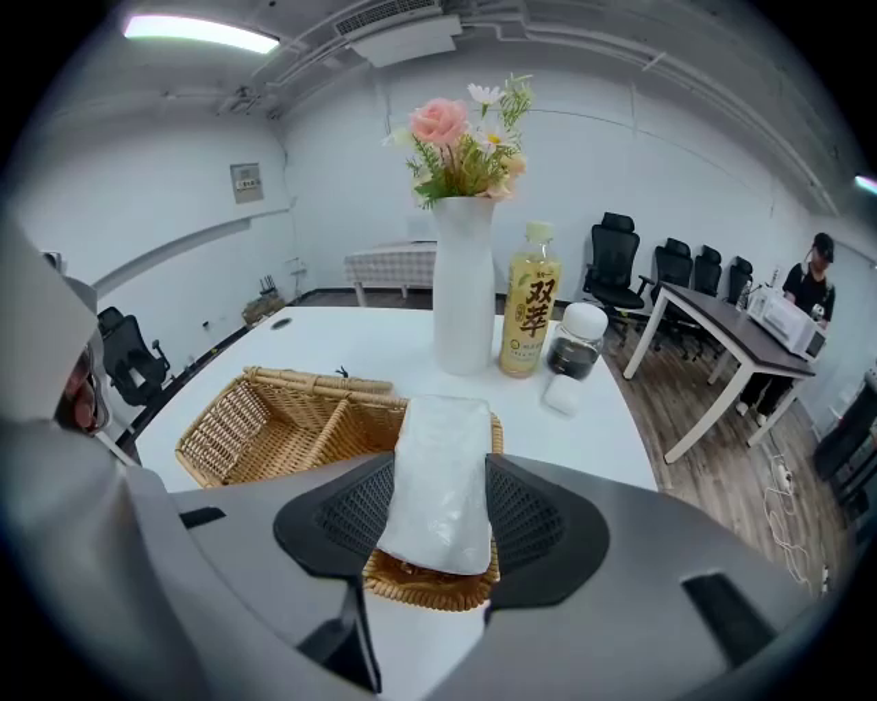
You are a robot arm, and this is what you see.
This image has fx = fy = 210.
Operator: Straight-line distance, the wicker box at (259, 410) to the tissue pack at (446, 423)?
1. 81 millimeters
2. 274 millimeters
3. 149 millimeters
4. 502 millimeters
Robot: 2. 274 millimeters
Operator: What's farther from the viewpoint: the counter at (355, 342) or the tissue pack?
1. the counter
2. the tissue pack
Robot: 1. the counter
Operator: What's the actual width across the flower vase?
1. 79 millimeters
2. 37 millimeters
3. 18 millimeters
4. 8 millimeters
Robot: 1. 79 millimeters
Operator: the depth at the wicker box?
1. 134 millimeters
2. 225 millimeters
Robot: 2. 225 millimeters
Operator: Find the distance between the counter and the flower vase at (465, 281).
1. 138 millimeters
2. 526 millimeters
3. 270 millimeters
Robot: 3. 270 millimeters
Operator: please estimate depth for the flower vase
1. 504 millimeters
2. 241 millimeters
Robot: 2. 241 millimeters
